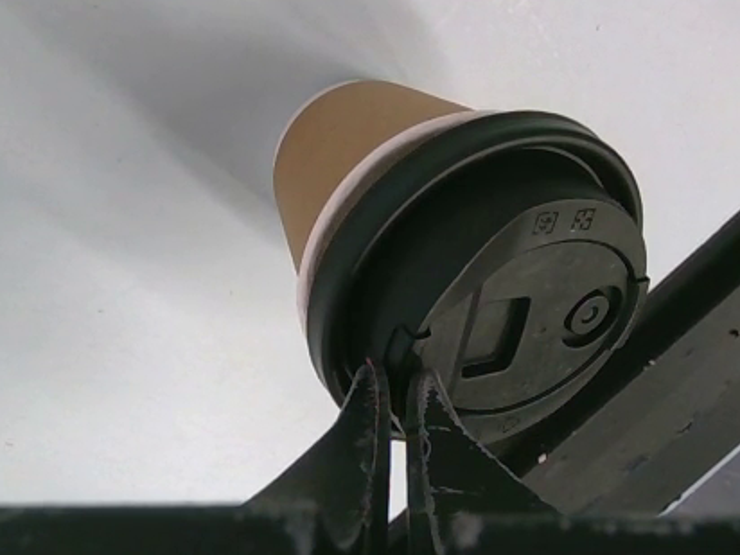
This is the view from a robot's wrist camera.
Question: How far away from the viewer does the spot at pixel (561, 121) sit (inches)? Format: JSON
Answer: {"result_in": 6.0}

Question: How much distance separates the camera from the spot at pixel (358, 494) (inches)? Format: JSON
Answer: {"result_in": 3.2}

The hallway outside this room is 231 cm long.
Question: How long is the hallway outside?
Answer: 231 cm

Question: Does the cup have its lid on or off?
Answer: The lid is on.

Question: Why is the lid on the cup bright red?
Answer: It isn't red; it's black.

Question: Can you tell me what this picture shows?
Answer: A brown paper cup with a dark plastic lid is on a white surface, with the dark tips of a gripper in front of it.

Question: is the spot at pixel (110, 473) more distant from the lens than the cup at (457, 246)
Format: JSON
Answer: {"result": true}

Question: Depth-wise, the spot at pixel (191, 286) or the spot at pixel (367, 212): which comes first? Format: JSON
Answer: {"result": "spot at pixel (367, 212)"}

